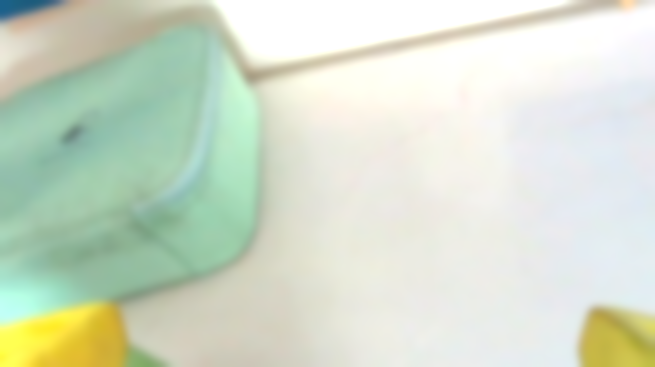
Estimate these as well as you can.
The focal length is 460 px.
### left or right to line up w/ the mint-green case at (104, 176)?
left

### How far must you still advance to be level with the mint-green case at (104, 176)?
about 211 mm

